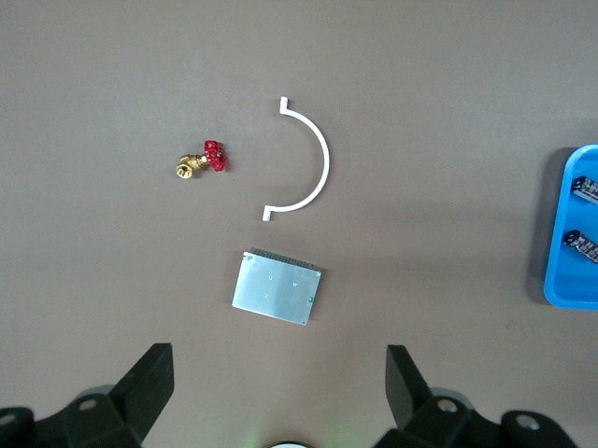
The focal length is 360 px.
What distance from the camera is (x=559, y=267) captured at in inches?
23.80

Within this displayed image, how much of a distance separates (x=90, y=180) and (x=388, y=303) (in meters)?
0.559

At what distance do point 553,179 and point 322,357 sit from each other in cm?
49.2

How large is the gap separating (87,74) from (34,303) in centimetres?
42.6

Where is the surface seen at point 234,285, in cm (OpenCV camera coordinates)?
(-11.9, 10.1, 64.1)

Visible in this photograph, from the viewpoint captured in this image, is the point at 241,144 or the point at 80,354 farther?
the point at 80,354

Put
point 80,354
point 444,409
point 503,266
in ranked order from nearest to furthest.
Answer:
point 444,409 → point 503,266 → point 80,354

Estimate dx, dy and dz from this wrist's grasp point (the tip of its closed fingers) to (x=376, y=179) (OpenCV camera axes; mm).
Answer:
(132, -142, 432)

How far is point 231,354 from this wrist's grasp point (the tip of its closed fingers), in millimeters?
544

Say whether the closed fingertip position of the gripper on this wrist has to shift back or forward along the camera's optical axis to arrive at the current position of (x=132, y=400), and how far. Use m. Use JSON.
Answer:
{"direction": "back", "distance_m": 0.048}

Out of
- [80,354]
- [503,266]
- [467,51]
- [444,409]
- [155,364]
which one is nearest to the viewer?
[444,409]

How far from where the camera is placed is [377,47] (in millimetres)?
558

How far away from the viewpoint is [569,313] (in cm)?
62.3

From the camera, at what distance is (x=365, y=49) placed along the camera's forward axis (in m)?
0.559

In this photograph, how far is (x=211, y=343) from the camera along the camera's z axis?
2.179 ft

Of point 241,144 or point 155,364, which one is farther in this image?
point 241,144

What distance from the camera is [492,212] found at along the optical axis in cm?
59.7

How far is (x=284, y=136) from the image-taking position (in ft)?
1.936

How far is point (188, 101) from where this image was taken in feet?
1.924

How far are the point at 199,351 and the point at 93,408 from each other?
60.7cm

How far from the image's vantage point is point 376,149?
587 millimetres

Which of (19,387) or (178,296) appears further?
(19,387)

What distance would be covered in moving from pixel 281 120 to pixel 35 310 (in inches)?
22.51

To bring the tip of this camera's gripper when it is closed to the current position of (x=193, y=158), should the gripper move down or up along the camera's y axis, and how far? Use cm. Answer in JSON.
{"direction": "up", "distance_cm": 17.4}

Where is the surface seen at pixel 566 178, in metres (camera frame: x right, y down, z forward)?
(0.406, -0.076, 0.550)

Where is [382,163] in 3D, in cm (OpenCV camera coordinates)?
(13.1, -10.5, 59.0)

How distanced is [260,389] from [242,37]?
0.613 metres
